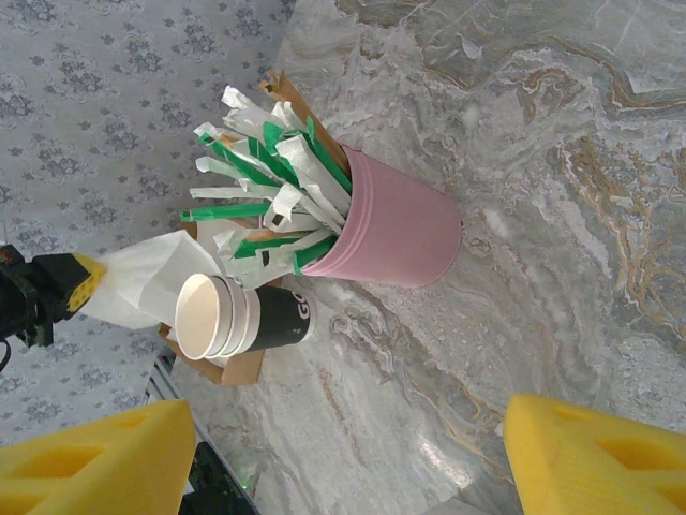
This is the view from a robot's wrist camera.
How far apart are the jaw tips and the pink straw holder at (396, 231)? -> 9.4 inches.
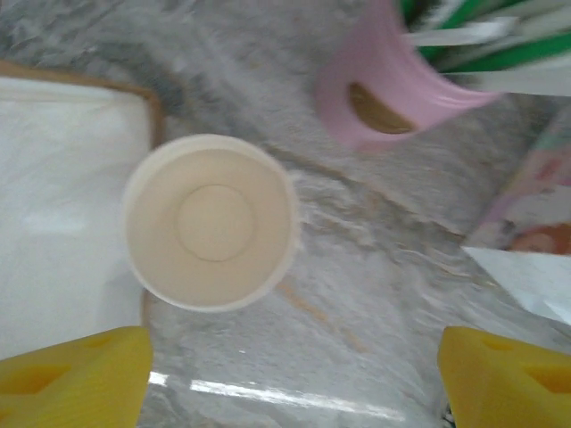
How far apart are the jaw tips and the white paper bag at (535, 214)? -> 12.5 inches.
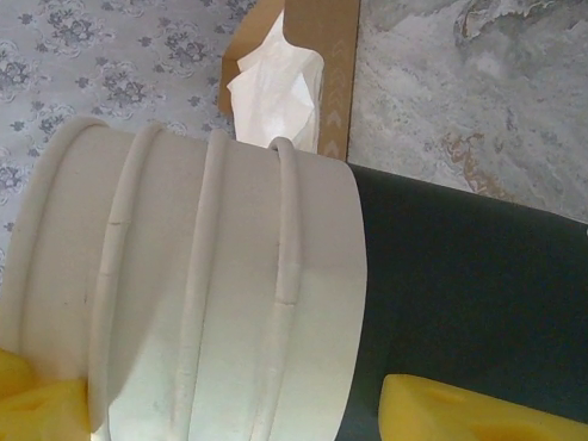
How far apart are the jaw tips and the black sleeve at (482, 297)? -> 2.1 inches.
